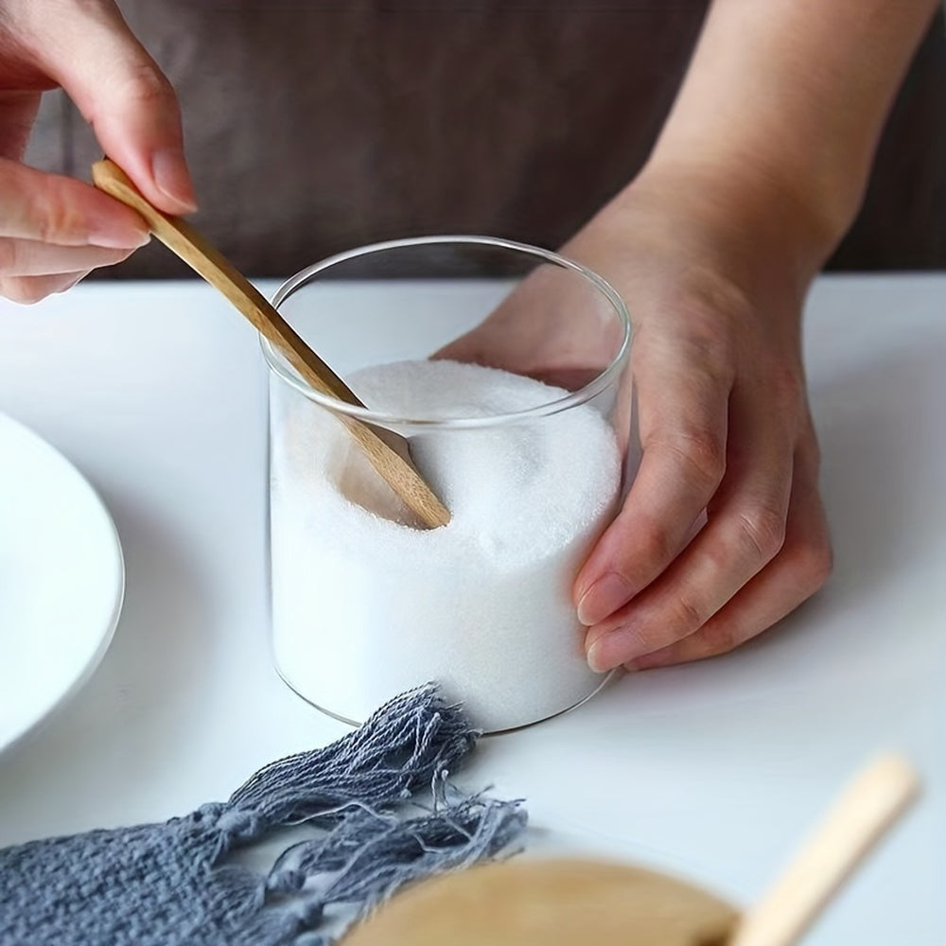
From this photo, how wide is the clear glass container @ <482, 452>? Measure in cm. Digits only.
8.2
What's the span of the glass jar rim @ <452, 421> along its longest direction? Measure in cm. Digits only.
8.5
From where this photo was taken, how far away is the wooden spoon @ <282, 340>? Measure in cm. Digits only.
55.1
